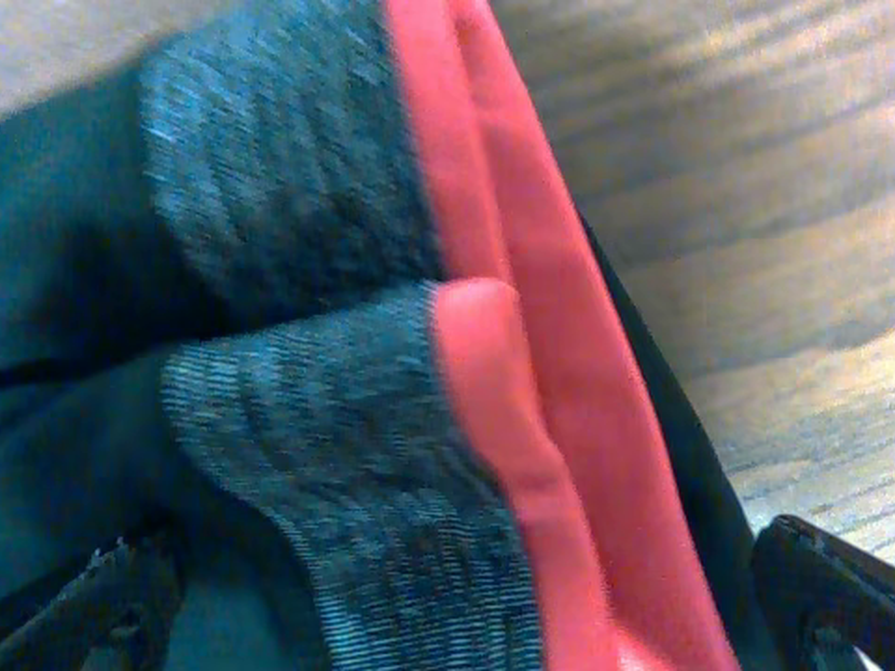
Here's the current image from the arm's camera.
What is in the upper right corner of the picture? It is a surface with a wood-grain pattern.
Starting from the current fingertip position, how should the arm move in the gripper frame to reach the point at (x=338, y=429)? I need it in cm. Use a full sentence. The TCP reaches the point at (x=338, y=429) after a tool-frame translation of 1.7 cm to the left, 2.5 cm up and 0.3 cm back.
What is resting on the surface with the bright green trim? The trim is red, on dark fabric.
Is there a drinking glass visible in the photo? No, there is not.
